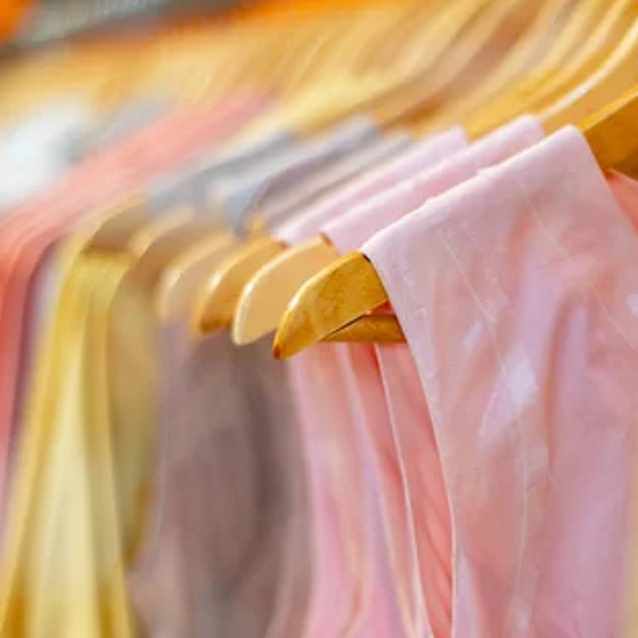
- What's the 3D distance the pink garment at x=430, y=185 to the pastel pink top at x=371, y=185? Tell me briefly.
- Close to 3.9 centimeters.
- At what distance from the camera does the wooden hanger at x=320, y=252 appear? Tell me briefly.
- 69.6 centimeters from the camera.
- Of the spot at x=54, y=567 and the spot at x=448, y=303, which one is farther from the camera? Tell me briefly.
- The spot at x=54, y=567.
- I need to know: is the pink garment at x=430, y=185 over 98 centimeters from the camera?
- No.
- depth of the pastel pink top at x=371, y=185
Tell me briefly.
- 74.1 centimeters.
